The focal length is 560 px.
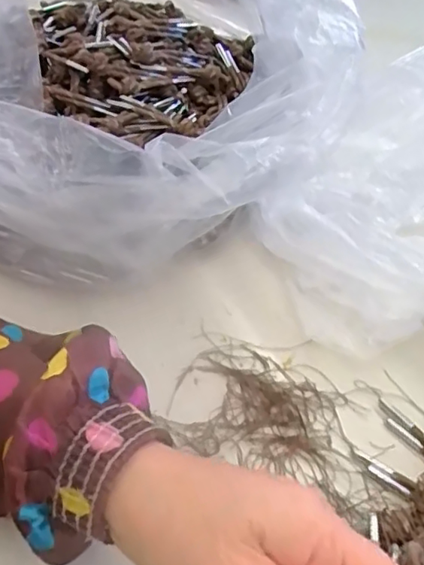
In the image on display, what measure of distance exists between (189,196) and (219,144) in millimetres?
36

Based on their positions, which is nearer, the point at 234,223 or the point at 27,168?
the point at 27,168

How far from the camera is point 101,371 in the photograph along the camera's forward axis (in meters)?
0.259

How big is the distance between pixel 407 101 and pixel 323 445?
0.269m

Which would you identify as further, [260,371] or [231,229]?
[231,229]

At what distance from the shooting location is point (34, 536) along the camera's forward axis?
0.814 feet

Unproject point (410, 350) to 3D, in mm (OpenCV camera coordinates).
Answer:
(136, 44, 411)

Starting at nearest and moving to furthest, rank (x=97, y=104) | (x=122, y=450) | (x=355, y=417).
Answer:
1. (x=122, y=450)
2. (x=355, y=417)
3. (x=97, y=104)

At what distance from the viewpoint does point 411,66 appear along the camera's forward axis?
429mm

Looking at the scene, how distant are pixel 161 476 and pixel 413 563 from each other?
0.127 m

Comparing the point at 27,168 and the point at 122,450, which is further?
the point at 27,168

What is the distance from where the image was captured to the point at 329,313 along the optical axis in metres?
0.421

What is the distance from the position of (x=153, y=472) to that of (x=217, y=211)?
0.545 ft

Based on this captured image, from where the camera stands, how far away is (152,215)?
0.340 metres

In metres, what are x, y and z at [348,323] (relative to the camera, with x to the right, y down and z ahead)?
(0.096, 0.027, 0.415)

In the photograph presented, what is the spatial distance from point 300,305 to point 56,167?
206 mm

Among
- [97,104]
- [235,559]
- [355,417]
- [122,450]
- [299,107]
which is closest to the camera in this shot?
[235,559]

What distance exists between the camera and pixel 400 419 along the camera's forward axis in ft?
1.239

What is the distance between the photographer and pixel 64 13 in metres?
0.497

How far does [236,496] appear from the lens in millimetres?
216

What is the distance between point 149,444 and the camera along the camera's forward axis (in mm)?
241

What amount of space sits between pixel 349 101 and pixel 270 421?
20.2 cm

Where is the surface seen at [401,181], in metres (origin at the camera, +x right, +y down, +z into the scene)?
(0.165, -0.090, 0.500)
